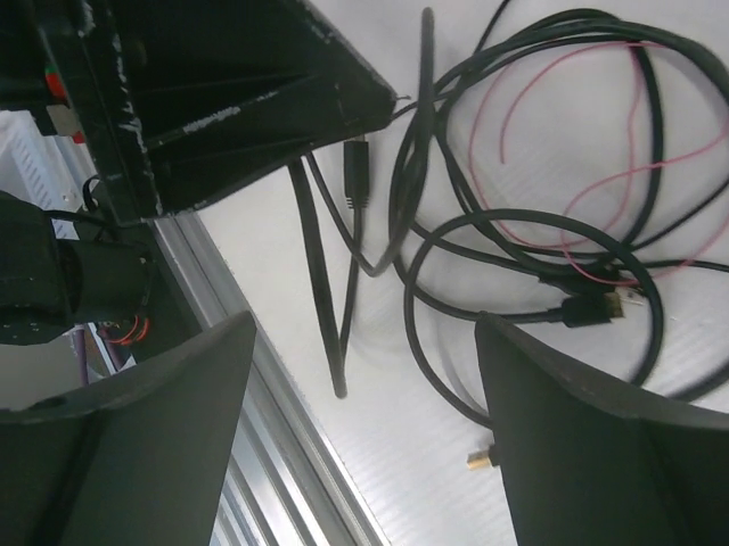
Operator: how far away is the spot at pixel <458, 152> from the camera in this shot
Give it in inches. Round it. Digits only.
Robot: 10
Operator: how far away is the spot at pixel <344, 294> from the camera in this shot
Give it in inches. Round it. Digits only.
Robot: 11
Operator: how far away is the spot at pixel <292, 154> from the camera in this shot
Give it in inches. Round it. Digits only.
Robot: 5
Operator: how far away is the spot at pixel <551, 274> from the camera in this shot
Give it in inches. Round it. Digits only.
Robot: 9
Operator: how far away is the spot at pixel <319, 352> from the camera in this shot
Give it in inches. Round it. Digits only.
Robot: 12
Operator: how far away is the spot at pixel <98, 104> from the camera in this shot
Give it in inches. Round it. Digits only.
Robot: 3
